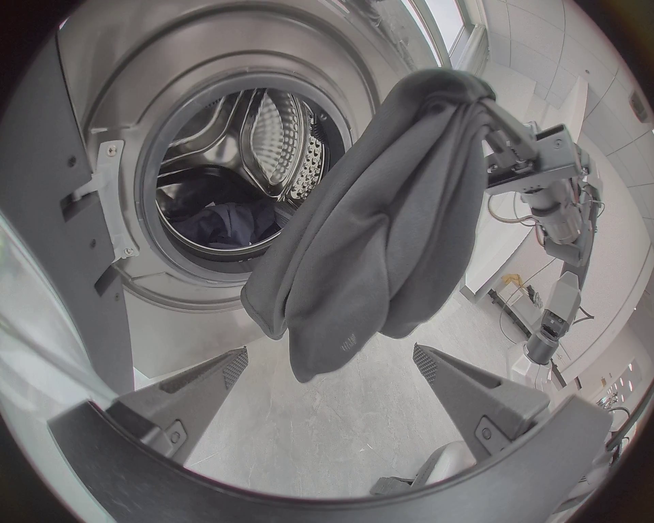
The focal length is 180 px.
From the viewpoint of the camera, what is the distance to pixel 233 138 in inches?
13.30

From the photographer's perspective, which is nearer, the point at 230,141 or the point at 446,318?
the point at 230,141

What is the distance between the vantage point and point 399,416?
0.463 meters

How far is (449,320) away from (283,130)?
1.404 meters

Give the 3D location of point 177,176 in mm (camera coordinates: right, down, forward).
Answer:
(-362, -205, 324)

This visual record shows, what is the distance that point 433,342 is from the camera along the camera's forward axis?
82.1 cm

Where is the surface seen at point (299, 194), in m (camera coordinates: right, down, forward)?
(-0.088, -0.216, 0.546)

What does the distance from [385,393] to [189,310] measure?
651mm

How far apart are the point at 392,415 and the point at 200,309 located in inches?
25.92

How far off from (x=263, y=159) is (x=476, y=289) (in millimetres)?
2028

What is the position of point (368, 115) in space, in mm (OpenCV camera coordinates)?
(65, -227, 223)

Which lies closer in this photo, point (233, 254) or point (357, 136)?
point (357, 136)

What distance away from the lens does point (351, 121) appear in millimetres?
217

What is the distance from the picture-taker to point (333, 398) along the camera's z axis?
1.511ft

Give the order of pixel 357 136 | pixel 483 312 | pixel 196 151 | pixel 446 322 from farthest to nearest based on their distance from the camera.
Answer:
pixel 483 312 → pixel 446 322 → pixel 196 151 → pixel 357 136

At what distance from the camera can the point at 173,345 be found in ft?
0.873

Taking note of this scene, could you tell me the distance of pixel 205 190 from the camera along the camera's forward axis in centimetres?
40.0

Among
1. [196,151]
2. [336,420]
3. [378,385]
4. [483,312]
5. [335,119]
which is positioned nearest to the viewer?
[335,119]

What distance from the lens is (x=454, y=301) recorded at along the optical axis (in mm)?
1300

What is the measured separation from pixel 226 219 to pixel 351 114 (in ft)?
0.997

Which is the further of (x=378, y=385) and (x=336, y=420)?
(x=378, y=385)

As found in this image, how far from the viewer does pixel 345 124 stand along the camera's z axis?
0.212 meters

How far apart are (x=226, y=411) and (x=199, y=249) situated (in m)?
0.406
